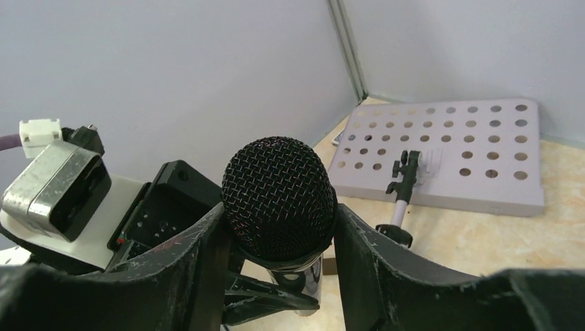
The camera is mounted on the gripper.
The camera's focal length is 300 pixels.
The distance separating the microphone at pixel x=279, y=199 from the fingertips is 3.2 cm.
